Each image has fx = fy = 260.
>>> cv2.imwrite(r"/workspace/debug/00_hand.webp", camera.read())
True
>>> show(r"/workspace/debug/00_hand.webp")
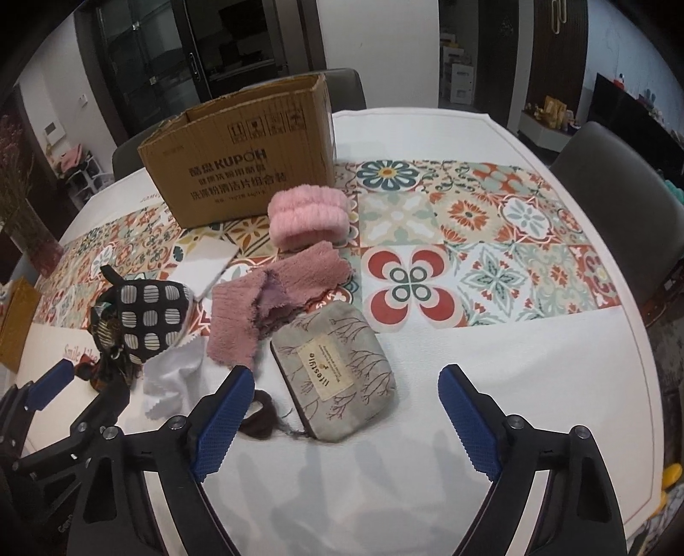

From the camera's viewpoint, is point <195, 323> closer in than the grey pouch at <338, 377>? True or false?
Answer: false
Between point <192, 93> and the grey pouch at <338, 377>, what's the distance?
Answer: about 72.8 inches
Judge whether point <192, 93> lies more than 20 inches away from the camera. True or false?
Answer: true
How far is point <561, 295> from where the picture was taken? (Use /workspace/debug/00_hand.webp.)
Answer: about 8.4 inches
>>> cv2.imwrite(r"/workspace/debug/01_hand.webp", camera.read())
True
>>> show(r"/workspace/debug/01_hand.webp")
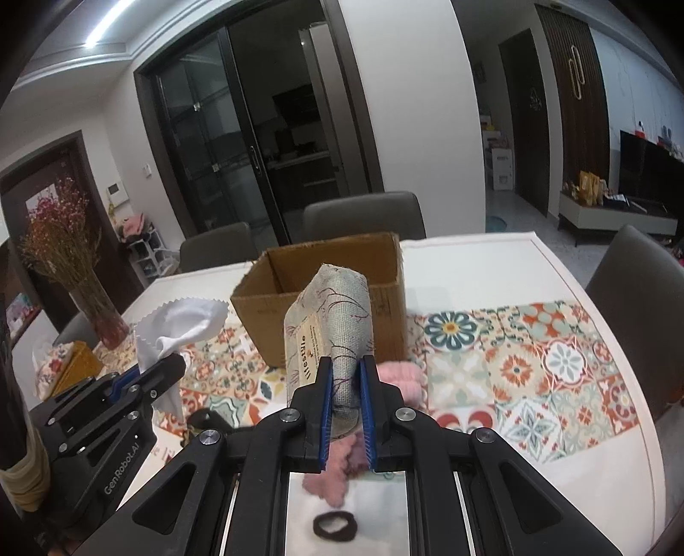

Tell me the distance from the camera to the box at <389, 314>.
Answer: about 12.1 inches
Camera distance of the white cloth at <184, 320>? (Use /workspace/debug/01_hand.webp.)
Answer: about 6.2 inches
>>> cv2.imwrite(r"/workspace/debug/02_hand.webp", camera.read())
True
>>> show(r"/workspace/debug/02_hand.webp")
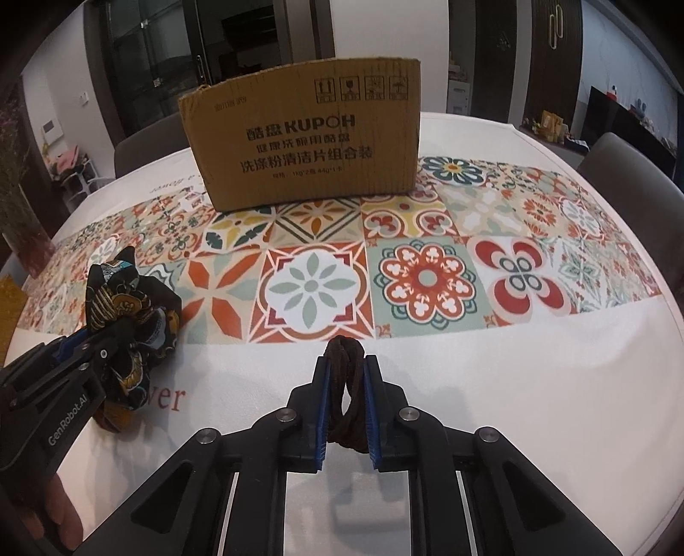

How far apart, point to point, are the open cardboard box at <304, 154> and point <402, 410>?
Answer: about 9.3 inches
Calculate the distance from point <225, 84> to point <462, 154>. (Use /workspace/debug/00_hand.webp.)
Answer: about 140.5 inches
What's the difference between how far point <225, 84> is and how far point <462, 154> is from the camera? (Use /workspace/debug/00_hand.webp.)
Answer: about 75.4 inches
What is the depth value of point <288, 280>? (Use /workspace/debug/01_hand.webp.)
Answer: about 19.0 inches
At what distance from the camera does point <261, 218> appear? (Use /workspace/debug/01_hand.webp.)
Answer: about 69.8 inches
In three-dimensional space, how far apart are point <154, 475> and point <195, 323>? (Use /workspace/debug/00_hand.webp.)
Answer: about 6.6 inches
